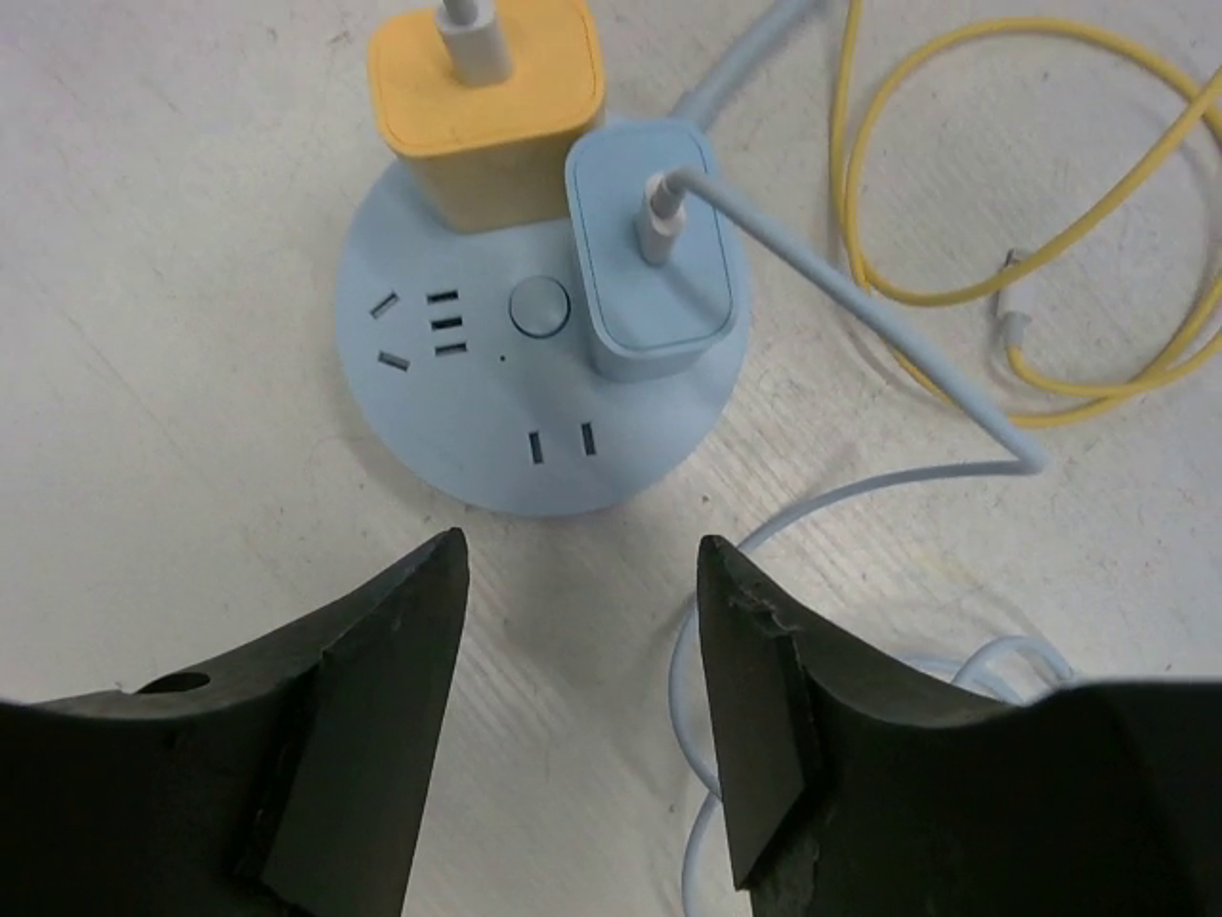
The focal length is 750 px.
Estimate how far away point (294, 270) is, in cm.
20.8
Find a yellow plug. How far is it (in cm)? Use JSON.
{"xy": [485, 148], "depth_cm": 13.6}
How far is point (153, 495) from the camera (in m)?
0.209
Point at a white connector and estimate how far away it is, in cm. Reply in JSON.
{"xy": [485, 42], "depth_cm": 12.3}
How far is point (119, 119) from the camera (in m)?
0.209
